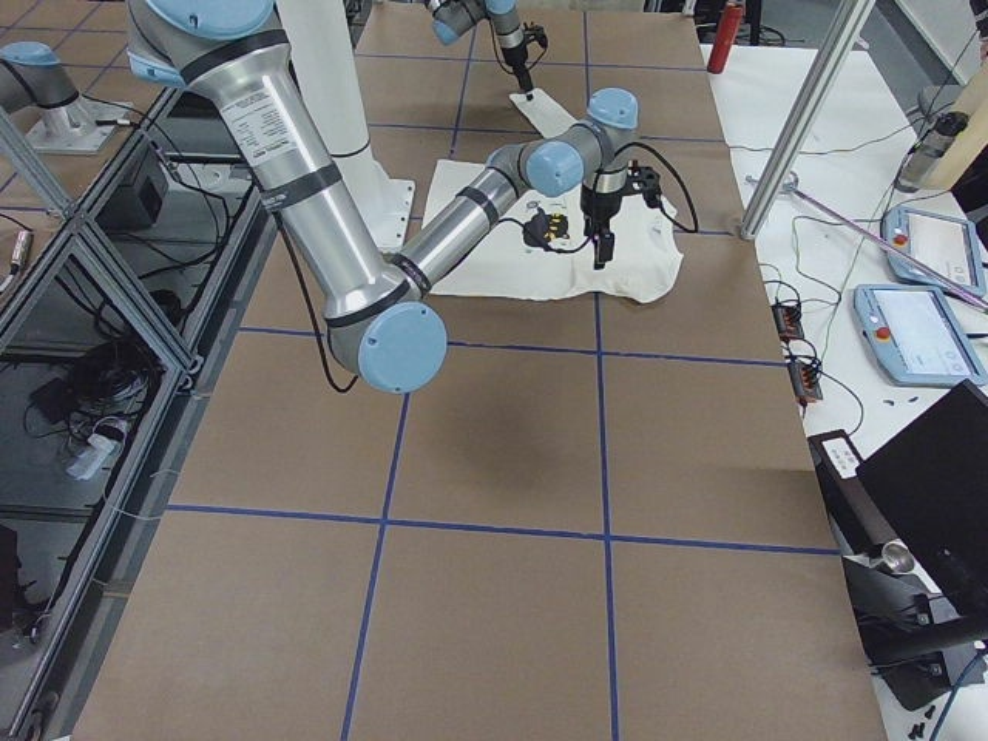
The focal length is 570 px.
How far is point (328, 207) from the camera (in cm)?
63.8
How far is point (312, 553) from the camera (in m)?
0.99
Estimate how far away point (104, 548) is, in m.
1.74
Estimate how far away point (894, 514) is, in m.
0.96
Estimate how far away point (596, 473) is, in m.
1.07
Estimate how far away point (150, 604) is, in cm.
93.7
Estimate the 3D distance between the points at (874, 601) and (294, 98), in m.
1.19
